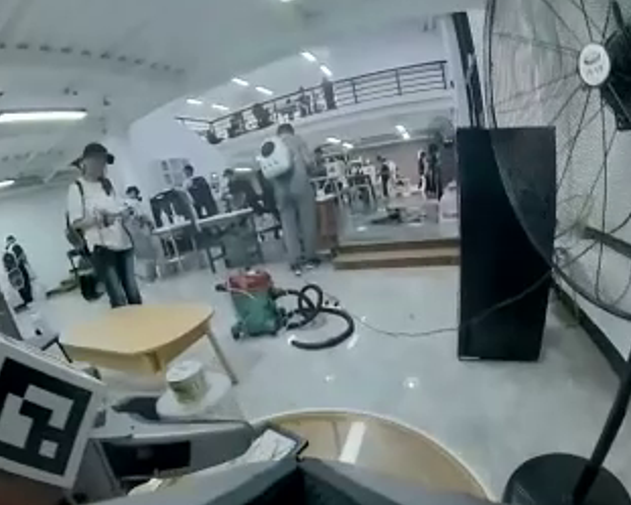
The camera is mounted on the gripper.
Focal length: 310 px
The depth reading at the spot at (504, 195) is 3.8 ft.
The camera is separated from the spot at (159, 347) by 3.6 ft.
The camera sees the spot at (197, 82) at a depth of 13.4 ft.
